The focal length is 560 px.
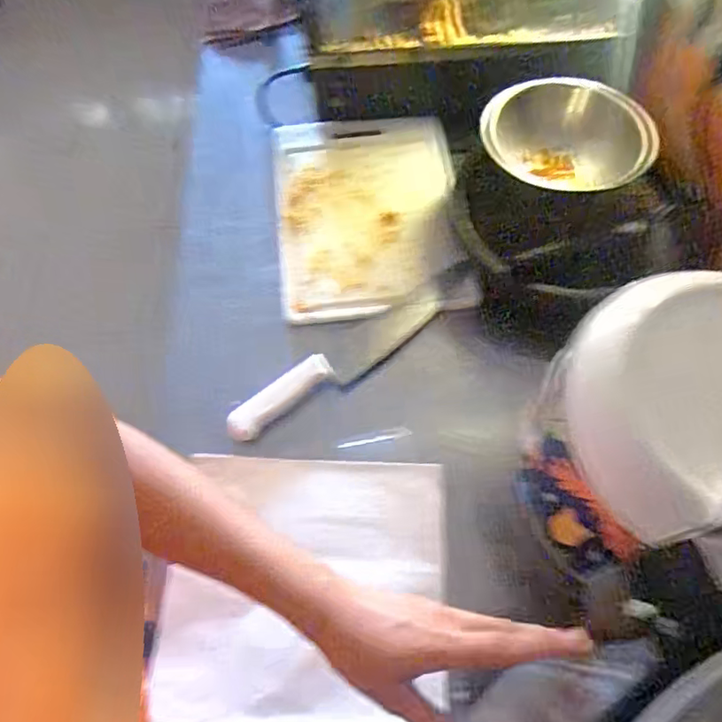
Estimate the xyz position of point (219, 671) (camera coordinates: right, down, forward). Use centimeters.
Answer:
(-13.1, 28.7, 51.8)

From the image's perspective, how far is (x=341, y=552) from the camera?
55.9 centimetres

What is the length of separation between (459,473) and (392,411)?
10.0 cm

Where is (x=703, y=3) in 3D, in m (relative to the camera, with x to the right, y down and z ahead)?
(0.349, -0.364, 0.568)

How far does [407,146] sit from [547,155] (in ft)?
0.66

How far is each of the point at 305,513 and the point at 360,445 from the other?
9.4cm

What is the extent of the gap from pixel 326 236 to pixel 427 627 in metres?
0.52

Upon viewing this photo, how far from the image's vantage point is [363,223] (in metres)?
0.75

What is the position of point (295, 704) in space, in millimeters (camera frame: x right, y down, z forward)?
(-59, 307, 502)

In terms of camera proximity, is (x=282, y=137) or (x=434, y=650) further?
(x=282, y=137)

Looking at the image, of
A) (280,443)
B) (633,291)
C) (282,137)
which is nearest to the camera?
(633,291)

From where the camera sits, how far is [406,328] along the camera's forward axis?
0.68 metres

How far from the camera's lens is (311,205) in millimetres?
764

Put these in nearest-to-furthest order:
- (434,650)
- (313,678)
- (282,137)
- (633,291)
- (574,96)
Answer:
(434,650) → (633,291) → (313,678) → (574,96) → (282,137)

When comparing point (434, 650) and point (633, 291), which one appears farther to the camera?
point (633, 291)

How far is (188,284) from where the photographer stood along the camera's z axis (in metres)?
0.77

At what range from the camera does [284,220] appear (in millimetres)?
766

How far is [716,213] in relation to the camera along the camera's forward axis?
0.59m

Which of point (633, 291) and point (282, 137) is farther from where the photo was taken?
point (282, 137)

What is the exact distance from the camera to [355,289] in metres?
0.71

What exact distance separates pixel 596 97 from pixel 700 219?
202 millimetres

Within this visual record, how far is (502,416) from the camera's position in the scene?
2.050 feet

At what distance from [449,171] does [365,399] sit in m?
0.34
